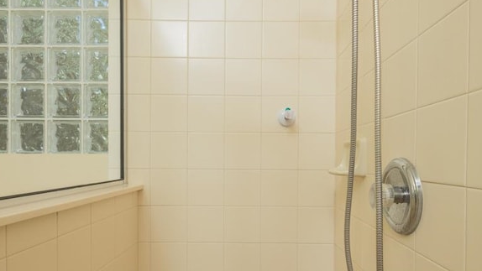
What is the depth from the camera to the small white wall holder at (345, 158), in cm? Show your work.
Opposite edges: (358, 138), (358, 177)
Real size across the line of sight ≈ 11.2 cm
Size in pixels = 177 - 138 = 39 px
Focal length ≈ 310 px
Distance = focal length * real size / size in pixels = 310 * 11.2 / 39 = 89.0 cm
